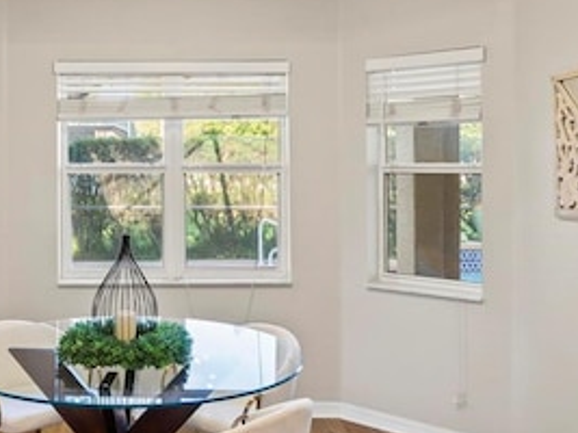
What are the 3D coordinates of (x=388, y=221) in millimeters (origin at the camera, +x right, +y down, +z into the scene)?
(538, 21, 4216)

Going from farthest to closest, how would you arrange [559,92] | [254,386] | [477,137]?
[477,137], [559,92], [254,386]

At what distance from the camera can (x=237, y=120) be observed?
13.9 ft

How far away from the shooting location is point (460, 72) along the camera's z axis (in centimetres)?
391

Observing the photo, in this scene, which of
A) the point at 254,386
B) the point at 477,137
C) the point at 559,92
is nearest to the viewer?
the point at 254,386

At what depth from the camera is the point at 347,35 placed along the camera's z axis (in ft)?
13.7

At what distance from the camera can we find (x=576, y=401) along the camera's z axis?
3.30 metres

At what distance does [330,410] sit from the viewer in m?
4.34

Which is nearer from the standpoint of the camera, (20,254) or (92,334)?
(92,334)

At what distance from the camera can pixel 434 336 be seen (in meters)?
4.04

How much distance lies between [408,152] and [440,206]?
1.11ft

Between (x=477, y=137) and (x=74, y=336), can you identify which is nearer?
(x=74, y=336)

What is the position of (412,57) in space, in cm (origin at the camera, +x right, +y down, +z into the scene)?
(65, -86, 399)

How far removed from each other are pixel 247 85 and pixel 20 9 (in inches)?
54.5

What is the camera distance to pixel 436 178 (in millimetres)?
4067

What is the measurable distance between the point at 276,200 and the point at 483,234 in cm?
116

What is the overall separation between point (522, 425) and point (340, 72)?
203 cm

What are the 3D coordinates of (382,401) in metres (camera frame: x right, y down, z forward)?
(0.49, 1.01, 4.24)

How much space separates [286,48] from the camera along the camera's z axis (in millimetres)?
4177

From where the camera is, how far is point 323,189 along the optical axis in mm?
4269

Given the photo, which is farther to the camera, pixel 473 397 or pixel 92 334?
pixel 473 397

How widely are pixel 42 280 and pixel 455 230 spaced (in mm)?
2290

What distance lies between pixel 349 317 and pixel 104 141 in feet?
5.69
